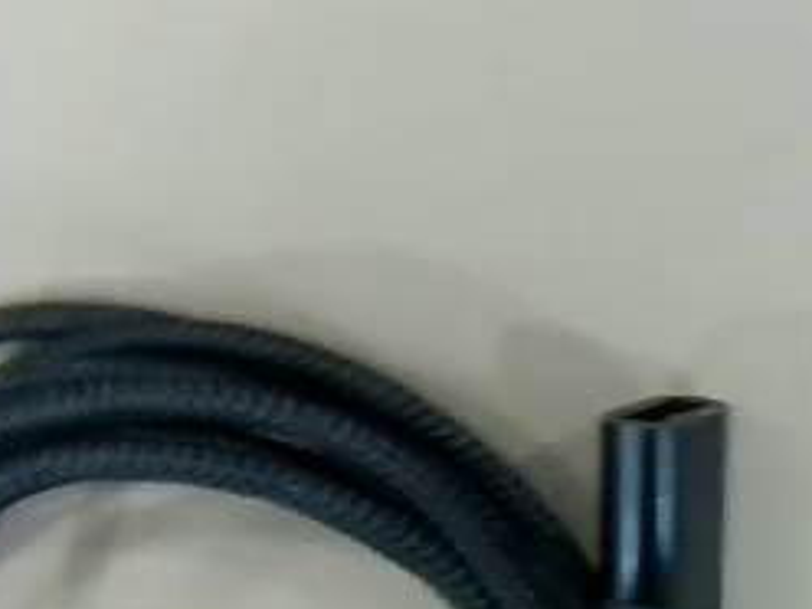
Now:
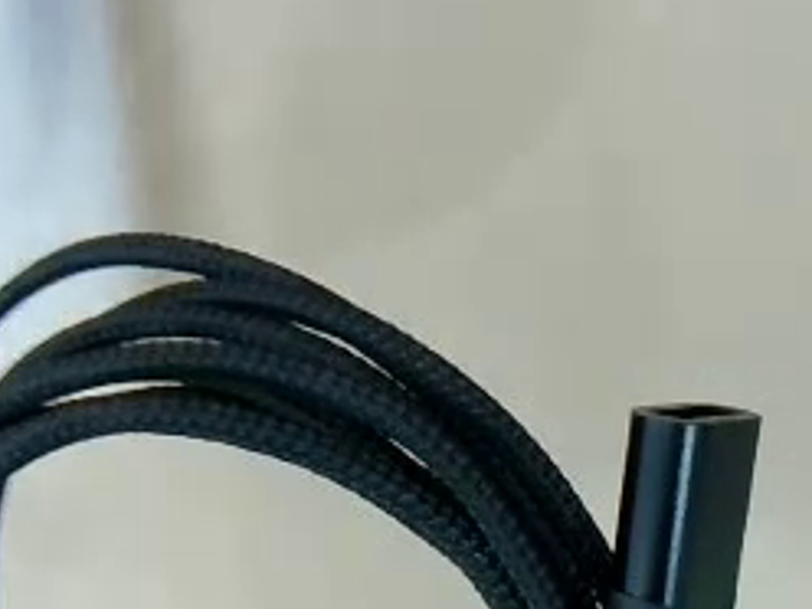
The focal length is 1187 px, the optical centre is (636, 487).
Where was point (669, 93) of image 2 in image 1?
out of view
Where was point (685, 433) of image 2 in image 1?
moved
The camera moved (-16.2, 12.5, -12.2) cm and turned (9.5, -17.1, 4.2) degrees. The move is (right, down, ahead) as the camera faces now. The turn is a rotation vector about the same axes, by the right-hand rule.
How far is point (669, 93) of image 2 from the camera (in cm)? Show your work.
In image 1: out of view, so can't triangulate
Depth ≈ 29.4 cm
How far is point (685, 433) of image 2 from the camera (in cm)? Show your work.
In image 1: it moved, so can't triangulate
Depth ≈ 12.3 cm
